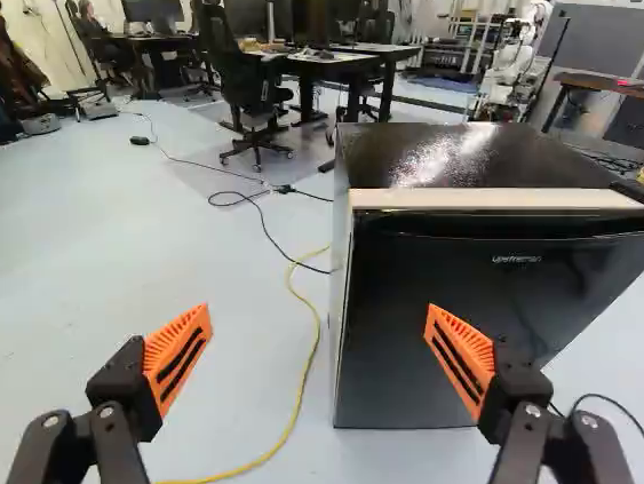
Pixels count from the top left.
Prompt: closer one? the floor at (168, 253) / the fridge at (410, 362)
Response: the fridge

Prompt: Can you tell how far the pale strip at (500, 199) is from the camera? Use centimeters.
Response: 39.5 cm

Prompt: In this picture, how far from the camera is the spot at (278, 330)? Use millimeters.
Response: 1107 mm

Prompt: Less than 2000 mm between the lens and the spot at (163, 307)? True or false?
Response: true

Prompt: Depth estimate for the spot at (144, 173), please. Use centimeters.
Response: 229.0 cm

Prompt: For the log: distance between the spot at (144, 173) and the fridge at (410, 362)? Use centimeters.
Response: 253.9 cm

